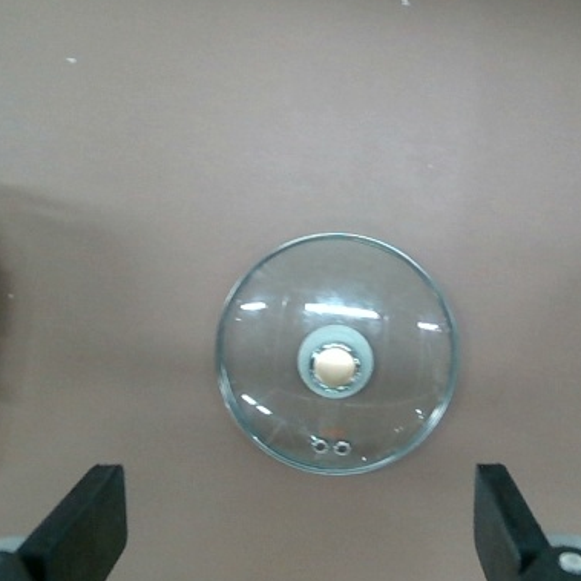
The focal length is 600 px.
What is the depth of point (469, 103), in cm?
58.1
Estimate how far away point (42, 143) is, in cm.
59.0
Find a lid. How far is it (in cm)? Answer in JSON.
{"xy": [339, 334], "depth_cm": 58.2}
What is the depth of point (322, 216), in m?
0.588
